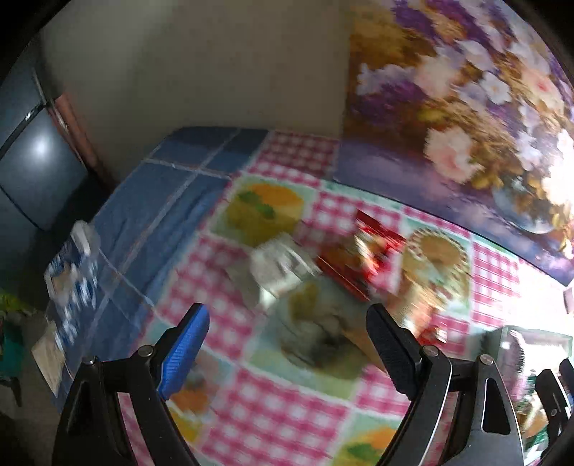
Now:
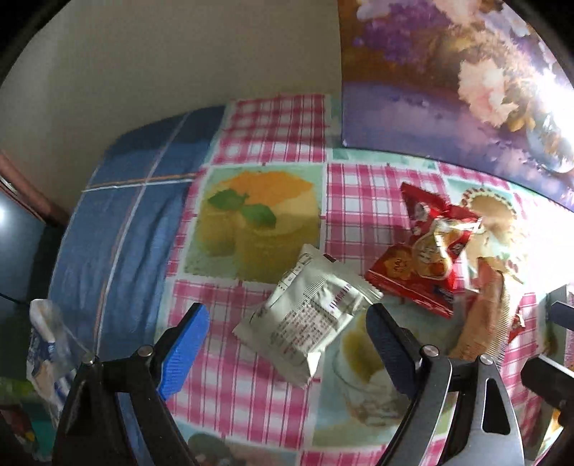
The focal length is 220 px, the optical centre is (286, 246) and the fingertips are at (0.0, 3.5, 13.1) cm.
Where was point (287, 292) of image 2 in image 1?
[264, 253]
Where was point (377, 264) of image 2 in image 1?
[323, 253]
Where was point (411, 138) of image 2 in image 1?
[383, 184]
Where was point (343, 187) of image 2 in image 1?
[323, 206]
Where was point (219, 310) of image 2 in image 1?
[222, 257]
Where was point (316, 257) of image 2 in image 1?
[288, 240]
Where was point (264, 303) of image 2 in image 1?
[249, 258]
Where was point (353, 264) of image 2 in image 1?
[310, 251]
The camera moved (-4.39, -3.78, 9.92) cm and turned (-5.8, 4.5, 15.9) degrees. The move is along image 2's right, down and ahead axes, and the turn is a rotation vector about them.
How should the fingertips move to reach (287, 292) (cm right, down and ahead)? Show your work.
In image 1: (264, 253)
Lens distortion: small
Corrected for the turn = (264, 253) rotated by (5.8, -4.5, -15.9) degrees = (246, 239)
Disparity in y = 239 - 292 = -53 px
Pixels from centre = 239 - 246 = -7 px
Depth = (focal length * move down - pixels from centre * move ahead) / disparity = (220 * (-3.78) - (-7) * 9.92) / (-53) = (-831.6 - (-69.44)) / (-53) = -762.16 / (-53) = 14.4 cm
Right of the camera = (x - centre x) * depth / focal length = (287 - 286) * 14.4 / 220 = 0.1 cm
Down from the camera = (y - centre y) * depth / focal length = (292 - 246) * 14.4 / 220 = 3.0 cm
From the fingertips = (right, down, depth) - fingertips = (0.1, 3.0, 14.4) - (0.0, 3.5, 13.1) = (0.1, -0.5, 1.3) cm
Would closing now pinch that exact spot? maybe
